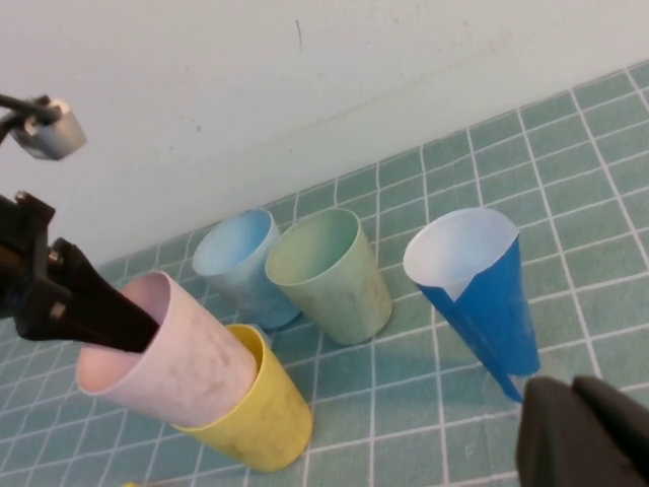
[request] If the blue cup at pixel column 462, row 259 were shoved to the right across the picture, would it head toward the middle or the edge?
[reply] the edge
[request] In the camera view, does sliding the blue cup at pixel column 462, row 259 toward the green cup at pixel column 320, row 240 mean moving it right or left?
[reply] left
